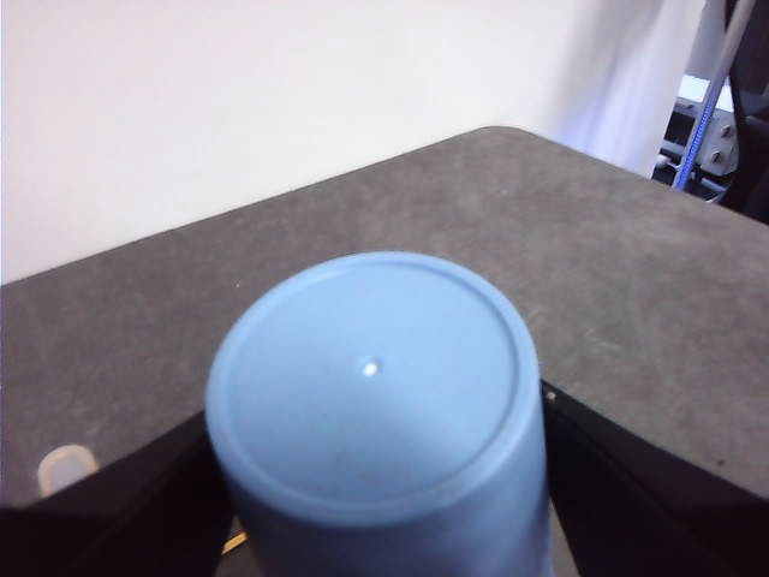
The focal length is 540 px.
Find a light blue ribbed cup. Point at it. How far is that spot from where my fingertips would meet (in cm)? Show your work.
Where the fingertips would meet: pixel (393, 399), depth: about 13.3 cm
Light blue ribbed cup: pixel (375, 409), depth: about 8.8 cm
Ahead = object depth - fingertip depth = 8.8 - 13.3 = -4.5 cm
Right of the fingertips: about -0.3 cm
Down from the fingertips: about -0.7 cm
Total distance = sqrt(ahead^2 + right^2 + down^2) = sqrt((-4.5)^2 + (-0.3)^2 + (-0.7)^2) = 4.6 cm
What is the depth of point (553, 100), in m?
0.96
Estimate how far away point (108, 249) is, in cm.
57.5
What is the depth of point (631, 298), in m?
0.53
